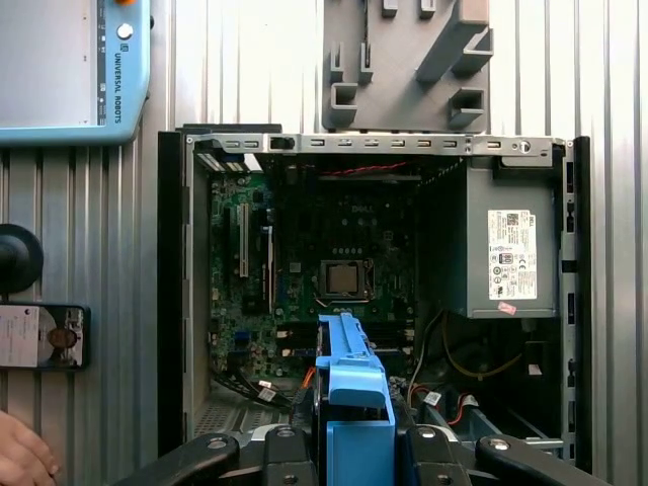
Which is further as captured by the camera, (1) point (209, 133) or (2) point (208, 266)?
(2) point (208, 266)

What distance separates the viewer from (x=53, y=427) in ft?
1.574

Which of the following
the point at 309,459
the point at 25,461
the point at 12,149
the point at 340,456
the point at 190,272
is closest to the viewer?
the point at 309,459

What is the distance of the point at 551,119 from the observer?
1.662 feet

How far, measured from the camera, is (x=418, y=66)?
494 mm

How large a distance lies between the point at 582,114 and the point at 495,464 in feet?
1.791

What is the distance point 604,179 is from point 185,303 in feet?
1.716

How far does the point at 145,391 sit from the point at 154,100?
0.355 metres

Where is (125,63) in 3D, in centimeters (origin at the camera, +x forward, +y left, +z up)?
(44.8, 22.5, 20.8)

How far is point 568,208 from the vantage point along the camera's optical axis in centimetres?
33.9

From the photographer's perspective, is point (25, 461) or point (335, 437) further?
point (25, 461)

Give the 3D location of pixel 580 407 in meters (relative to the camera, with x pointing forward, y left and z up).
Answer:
(0.335, -0.217, -0.136)

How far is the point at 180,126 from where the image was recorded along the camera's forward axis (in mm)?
487

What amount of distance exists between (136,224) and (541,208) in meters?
0.442

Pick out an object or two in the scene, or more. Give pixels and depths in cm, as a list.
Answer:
- disk (354, 375): 13.1 cm
- motherboard (303, 244): 48.0 cm
- phone (42, 333): 46.8 cm
- teach pendant (60, 70): 45.7 cm
- case walls (172, 303): 31.8 cm

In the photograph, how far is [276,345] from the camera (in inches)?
18.47

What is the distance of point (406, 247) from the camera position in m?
0.485

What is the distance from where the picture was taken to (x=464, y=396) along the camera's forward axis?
435mm
